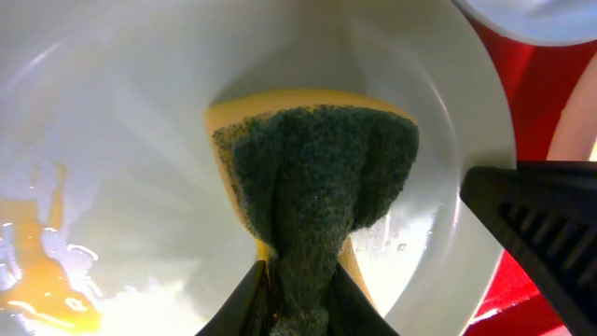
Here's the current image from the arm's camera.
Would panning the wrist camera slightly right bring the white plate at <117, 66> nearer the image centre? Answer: No
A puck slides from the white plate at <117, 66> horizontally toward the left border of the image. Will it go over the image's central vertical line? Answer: No
